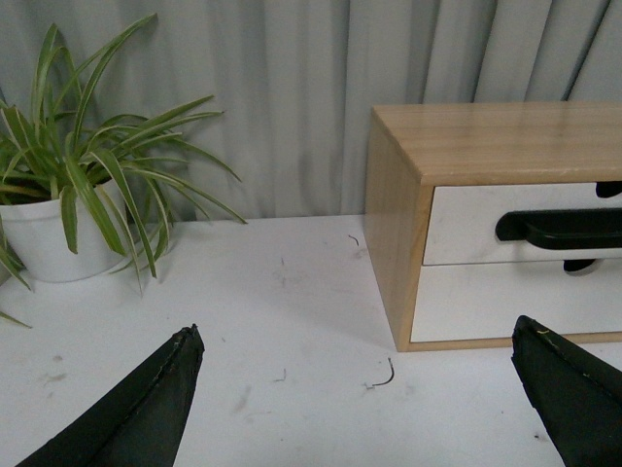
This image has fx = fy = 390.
**Distance between end-effector fingertips and the drawer located at (465,214)? In millimeters, please. Number only.**
266

